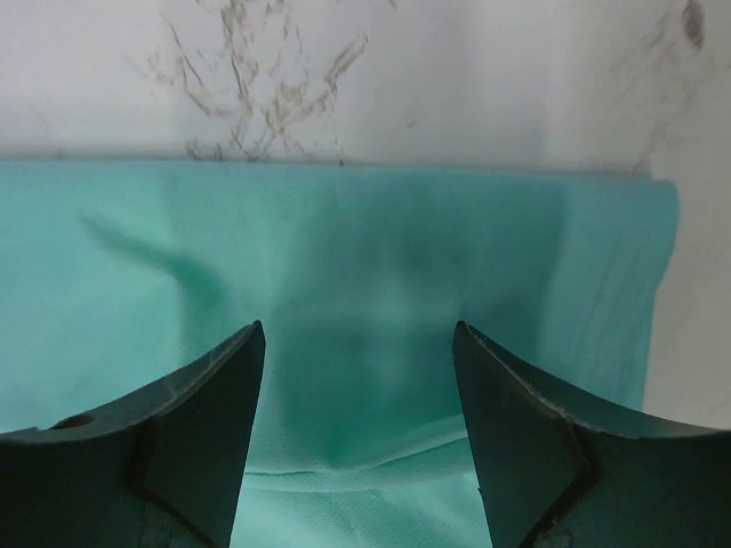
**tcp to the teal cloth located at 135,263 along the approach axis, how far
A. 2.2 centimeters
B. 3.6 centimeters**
A

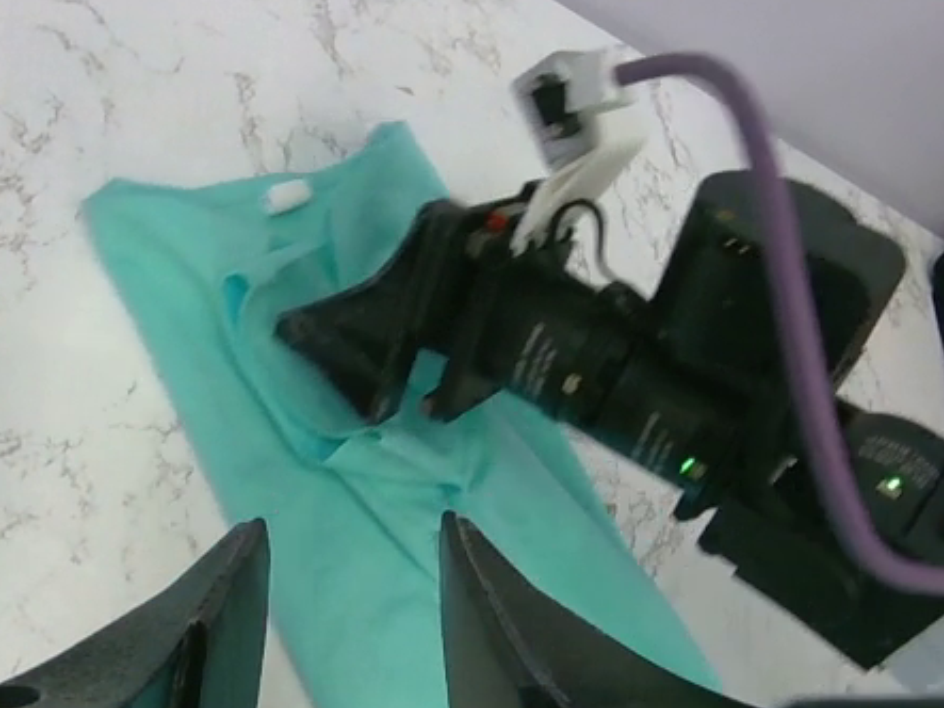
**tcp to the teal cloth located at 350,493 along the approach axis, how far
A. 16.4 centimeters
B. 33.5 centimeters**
A

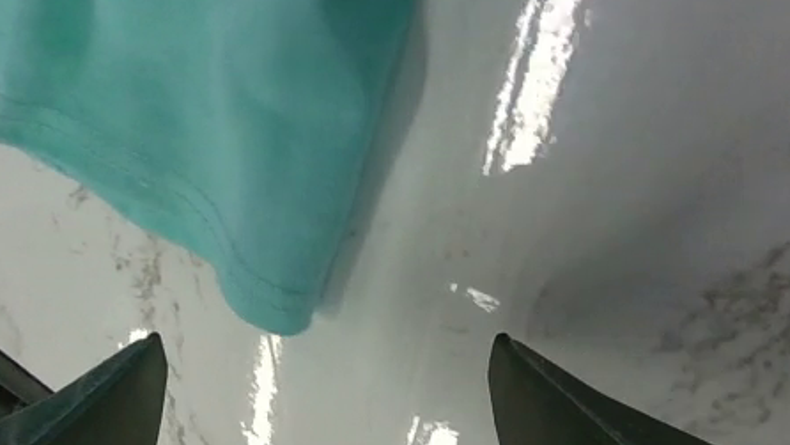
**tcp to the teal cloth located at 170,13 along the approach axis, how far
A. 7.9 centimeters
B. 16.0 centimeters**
A

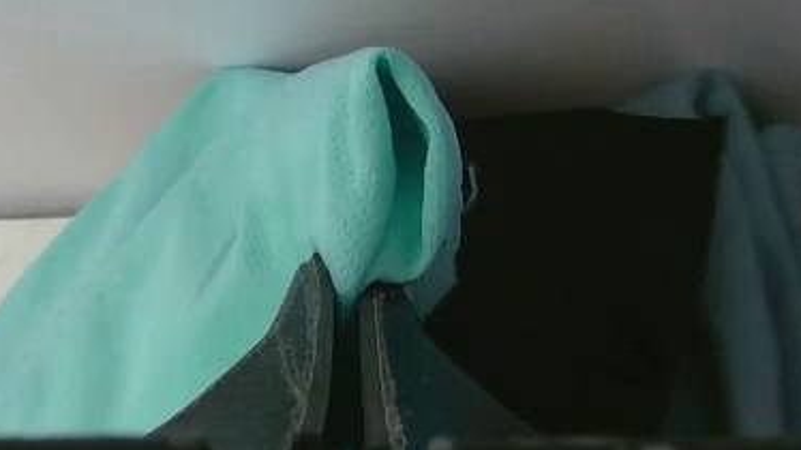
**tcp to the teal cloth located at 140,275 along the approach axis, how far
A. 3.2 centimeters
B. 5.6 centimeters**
B

